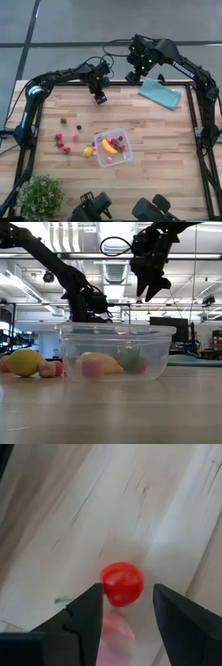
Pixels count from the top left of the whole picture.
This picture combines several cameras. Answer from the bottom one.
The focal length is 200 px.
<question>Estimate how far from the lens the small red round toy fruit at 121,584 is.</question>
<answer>Maybe 10.5 centimetres.</answer>
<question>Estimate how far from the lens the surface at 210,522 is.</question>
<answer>Maybe 12.2 centimetres.</answer>
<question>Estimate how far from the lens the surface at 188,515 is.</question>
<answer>Maybe 12.1 centimetres.</answer>
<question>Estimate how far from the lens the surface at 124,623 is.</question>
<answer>Maybe 11.6 centimetres.</answer>
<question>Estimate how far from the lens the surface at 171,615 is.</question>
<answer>Maybe 8.1 centimetres.</answer>
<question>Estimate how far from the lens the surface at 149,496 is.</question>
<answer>Maybe 11.8 centimetres.</answer>
